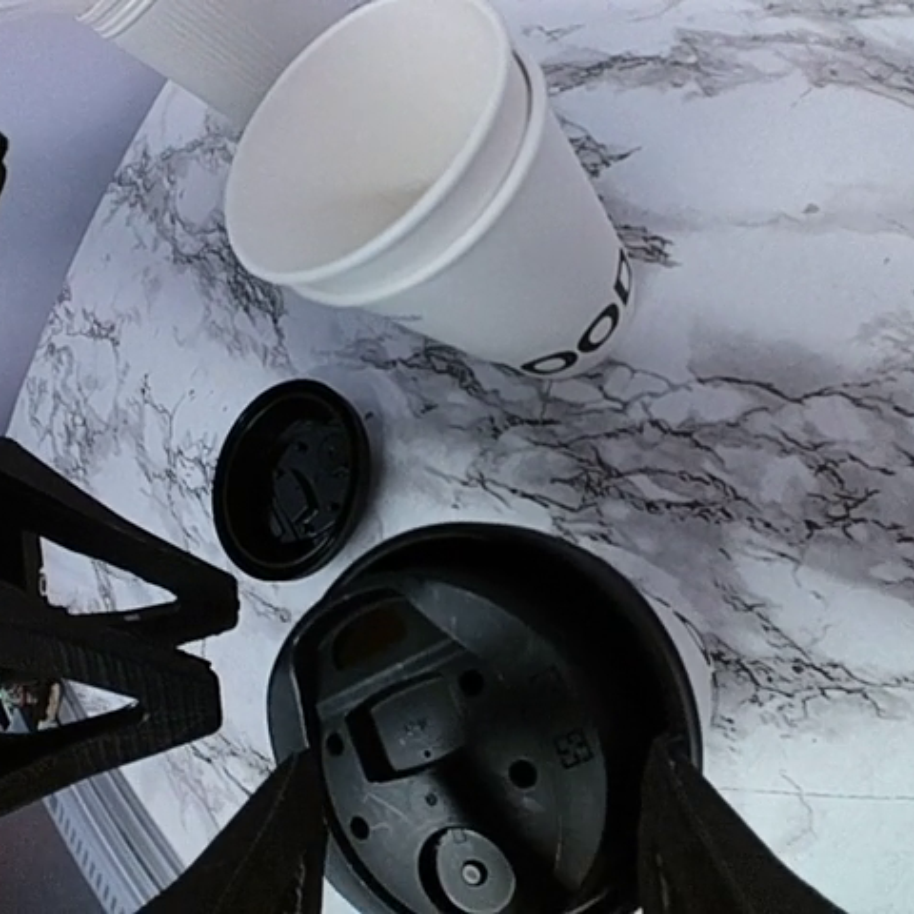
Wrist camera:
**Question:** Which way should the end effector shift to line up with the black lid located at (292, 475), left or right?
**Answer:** left

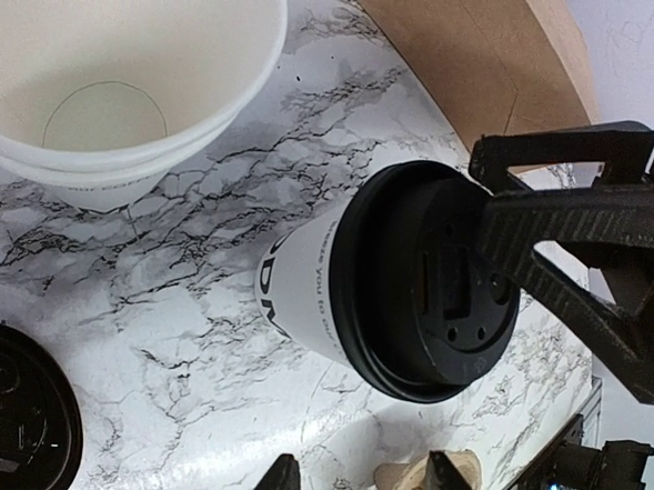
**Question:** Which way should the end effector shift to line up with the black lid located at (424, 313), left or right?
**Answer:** right

